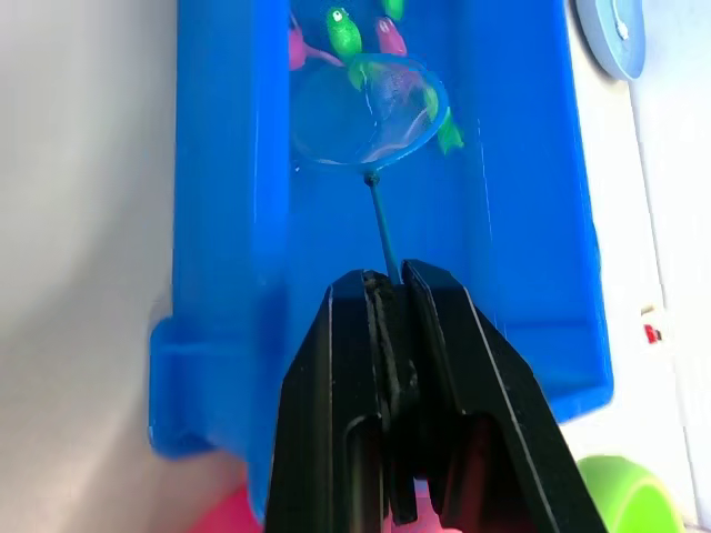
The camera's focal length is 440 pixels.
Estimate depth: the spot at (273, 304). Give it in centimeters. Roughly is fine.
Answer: 10
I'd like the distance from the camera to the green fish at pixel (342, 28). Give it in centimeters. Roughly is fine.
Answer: 20
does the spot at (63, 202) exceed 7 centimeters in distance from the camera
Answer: Yes
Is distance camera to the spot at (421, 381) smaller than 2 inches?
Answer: No
